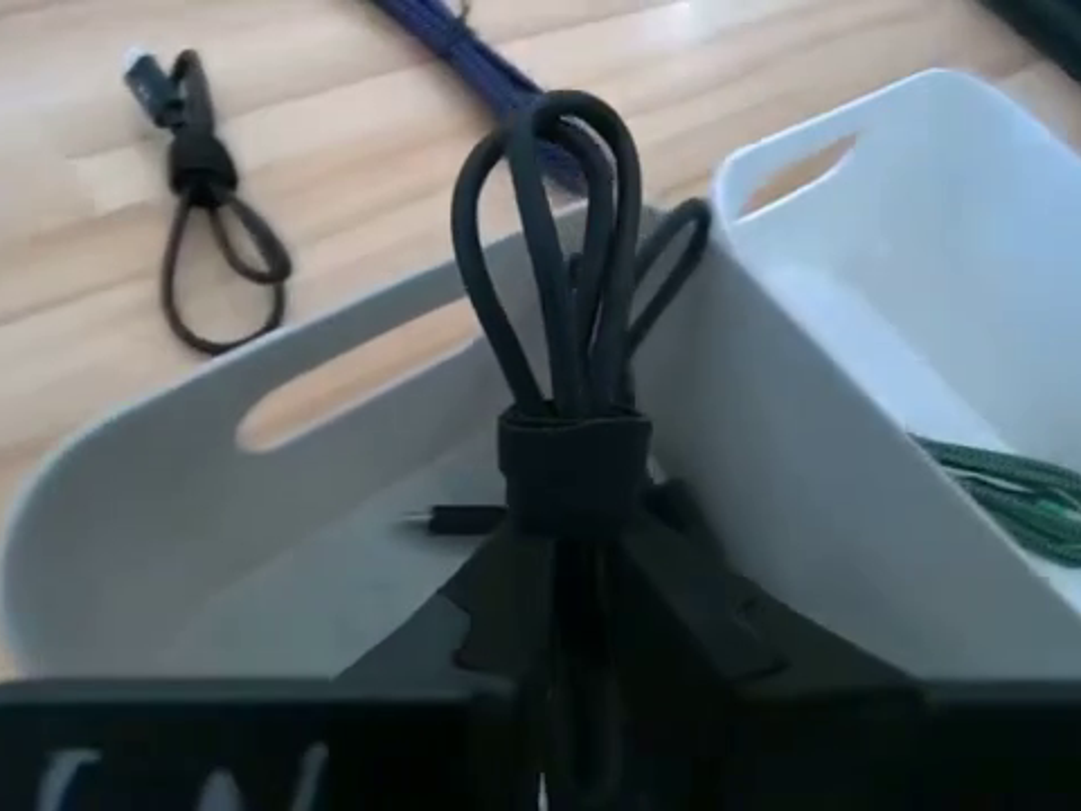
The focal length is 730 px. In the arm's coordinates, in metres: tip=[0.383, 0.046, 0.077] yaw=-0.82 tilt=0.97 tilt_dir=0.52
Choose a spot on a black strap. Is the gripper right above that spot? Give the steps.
Black strap: pixel (575, 451)
Where the gripper would land: (582, 538)
Offset right in the picture ≈ -0.010 m
Offset up in the picture ≈ 0.002 m
Picture right, in the arm's axes = (cos(yaw), sin(yaw)) = (cos(-0.82), sin(-0.82)) = (0.682, -0.731)
Picture up, in the arm's axes = (-sin(yaw), cos(yaw)) = (0.731, 0.682)
Move = offset right × picture right + offset up × picture up = -0.010 × (0.682, -0.731) + 0.002 × (0.731, 0.682) = (-0.005, 0.009) m
New position = tip + move = (0.383, 0.046) + (-0.005, 0.009) = (0.378, 0.055) m
Distance to move = √((-0.005)² + 0.009²) = 0.010 m
Lined up (within 0.02 m)? 0.010 < 0.02, so yes
